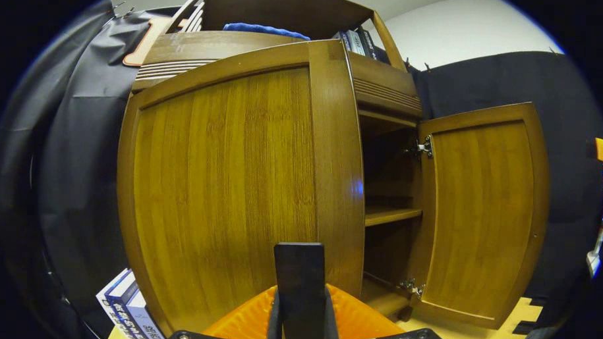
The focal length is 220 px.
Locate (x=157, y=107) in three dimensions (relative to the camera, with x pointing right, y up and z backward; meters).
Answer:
(-0.142, 0.075, -0.167)

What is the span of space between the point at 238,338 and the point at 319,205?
103mm

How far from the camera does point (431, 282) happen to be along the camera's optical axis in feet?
1.124

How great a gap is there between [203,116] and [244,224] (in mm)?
105

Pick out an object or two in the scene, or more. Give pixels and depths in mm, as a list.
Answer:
- dark upright handle [302,275]: 101 mm

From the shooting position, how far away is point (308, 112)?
0.149 m

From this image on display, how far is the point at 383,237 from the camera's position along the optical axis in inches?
20.46

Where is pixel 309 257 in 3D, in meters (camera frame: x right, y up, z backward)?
(0.004, -0.052, -0.101)

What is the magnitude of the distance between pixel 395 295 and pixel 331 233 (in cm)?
50.9

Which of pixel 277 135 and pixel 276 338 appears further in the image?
pixel 277 135

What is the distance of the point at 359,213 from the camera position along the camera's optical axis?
13.5cm

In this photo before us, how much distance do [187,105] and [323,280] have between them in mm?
186

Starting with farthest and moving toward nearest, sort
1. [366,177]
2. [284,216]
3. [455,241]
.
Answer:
[366,177] → [455,241] → [284,216]

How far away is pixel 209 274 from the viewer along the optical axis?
0.470 feet

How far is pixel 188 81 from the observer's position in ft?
0.518

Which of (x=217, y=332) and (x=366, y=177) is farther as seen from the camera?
(x=366, y=177)

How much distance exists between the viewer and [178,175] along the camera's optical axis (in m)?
0.158

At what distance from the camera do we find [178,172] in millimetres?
158
